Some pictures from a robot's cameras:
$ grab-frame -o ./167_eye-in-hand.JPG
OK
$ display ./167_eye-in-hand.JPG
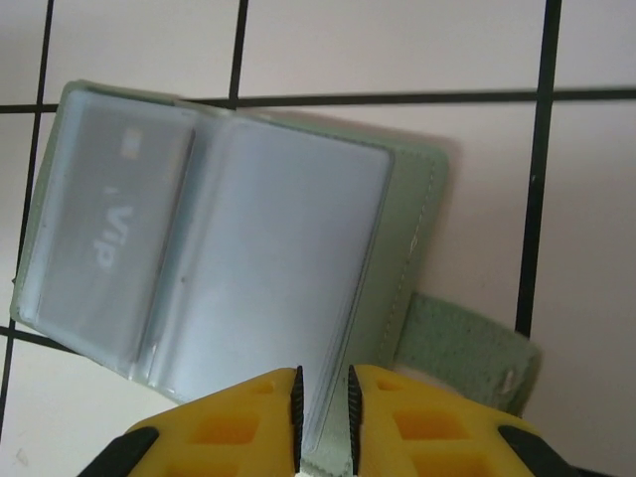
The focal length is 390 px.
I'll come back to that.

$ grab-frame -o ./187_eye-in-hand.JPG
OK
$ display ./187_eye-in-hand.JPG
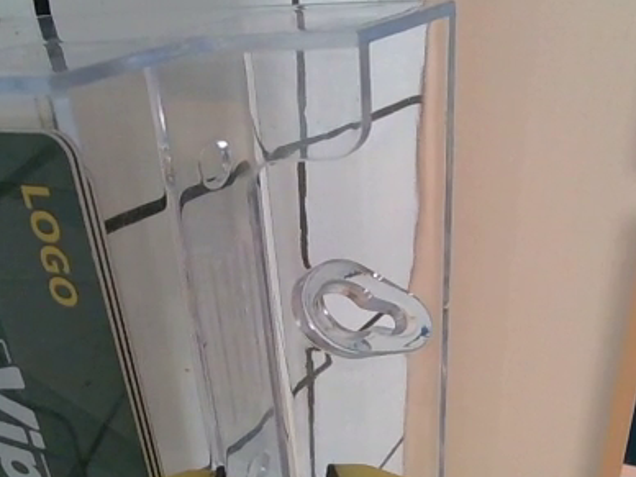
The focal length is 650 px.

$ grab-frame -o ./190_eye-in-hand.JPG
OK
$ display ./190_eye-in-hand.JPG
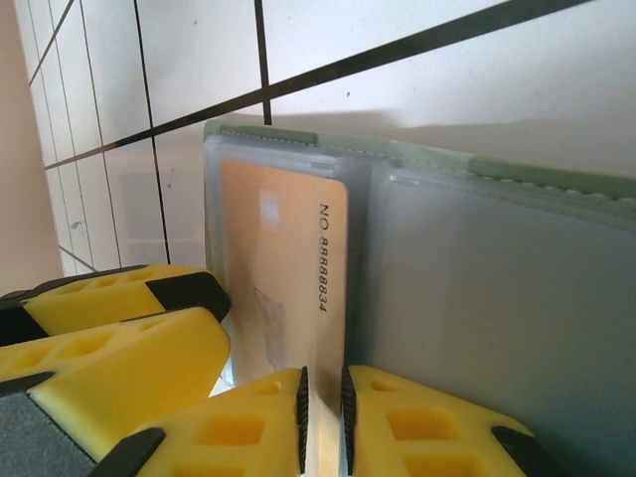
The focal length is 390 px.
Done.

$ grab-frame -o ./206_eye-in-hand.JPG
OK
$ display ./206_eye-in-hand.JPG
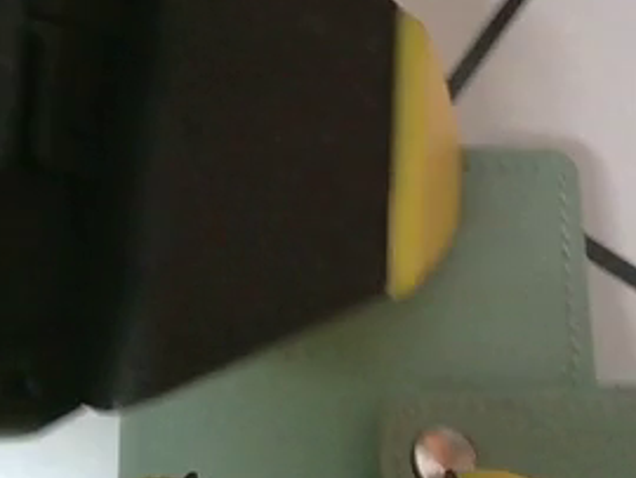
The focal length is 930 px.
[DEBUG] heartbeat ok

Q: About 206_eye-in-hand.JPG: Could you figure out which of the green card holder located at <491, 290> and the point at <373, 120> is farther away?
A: green card holder located at <491, 290>
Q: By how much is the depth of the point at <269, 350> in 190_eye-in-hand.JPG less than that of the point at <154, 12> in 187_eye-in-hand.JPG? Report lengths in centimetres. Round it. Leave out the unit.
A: 5
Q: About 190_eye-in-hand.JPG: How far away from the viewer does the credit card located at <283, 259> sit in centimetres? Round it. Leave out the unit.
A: 11
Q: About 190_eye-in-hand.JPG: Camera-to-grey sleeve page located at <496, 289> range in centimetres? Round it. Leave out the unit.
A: 6
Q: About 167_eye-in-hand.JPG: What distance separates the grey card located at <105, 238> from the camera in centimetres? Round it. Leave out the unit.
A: 15
